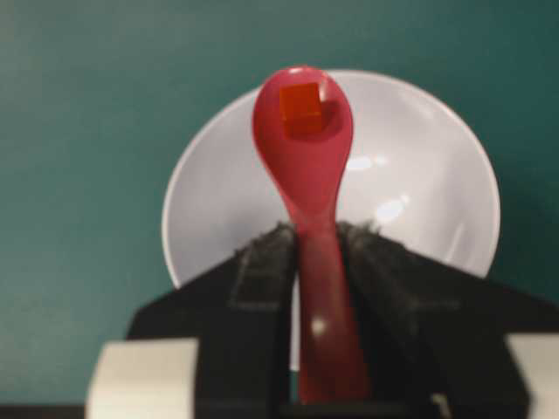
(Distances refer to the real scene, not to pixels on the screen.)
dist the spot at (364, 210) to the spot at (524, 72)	0.148 m
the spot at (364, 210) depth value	0.315 m
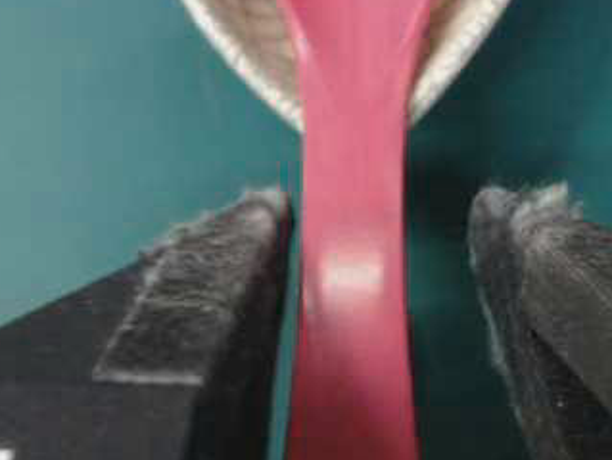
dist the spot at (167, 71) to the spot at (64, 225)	0.032 m
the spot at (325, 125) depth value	0.176 m
